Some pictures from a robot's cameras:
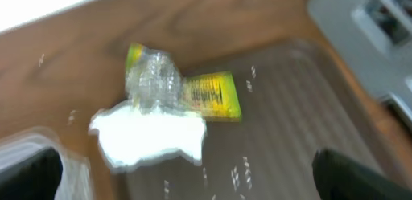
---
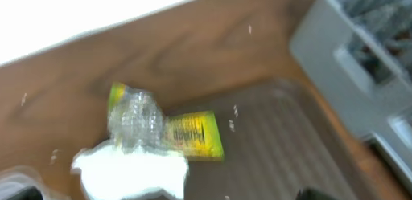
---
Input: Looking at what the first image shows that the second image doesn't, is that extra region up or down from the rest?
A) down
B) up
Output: A
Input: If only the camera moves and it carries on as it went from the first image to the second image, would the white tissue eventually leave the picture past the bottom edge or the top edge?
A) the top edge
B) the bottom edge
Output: B
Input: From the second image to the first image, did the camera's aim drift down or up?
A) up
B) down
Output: B
